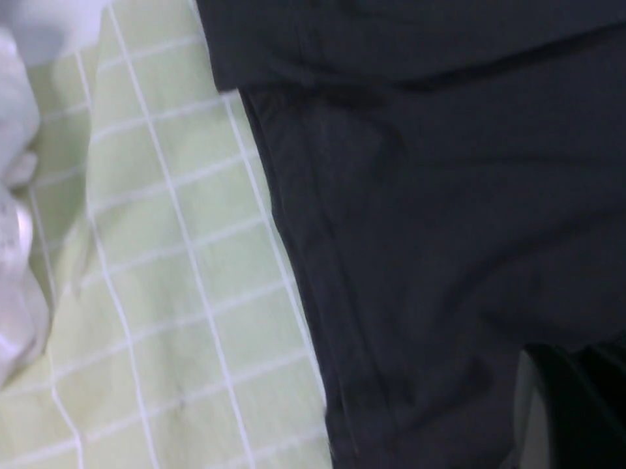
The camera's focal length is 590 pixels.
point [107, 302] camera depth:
13 inches
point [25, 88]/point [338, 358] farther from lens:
Point [25, 88]
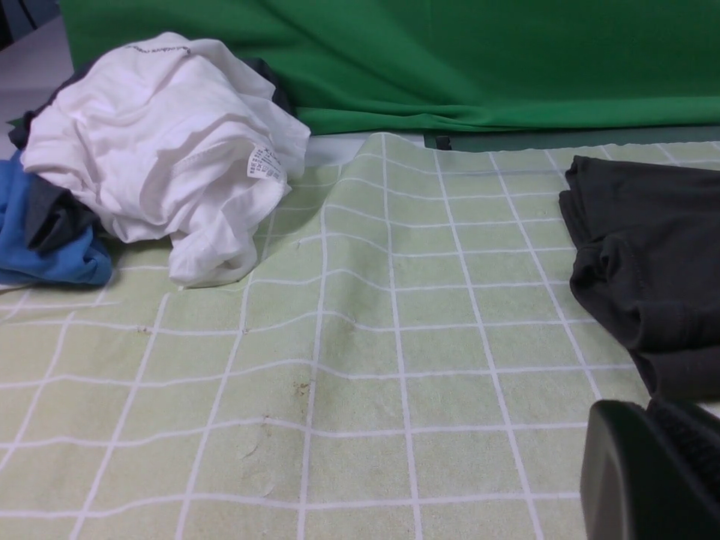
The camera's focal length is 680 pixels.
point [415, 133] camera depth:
25 inches
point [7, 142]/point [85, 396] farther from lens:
Point [7, 142]
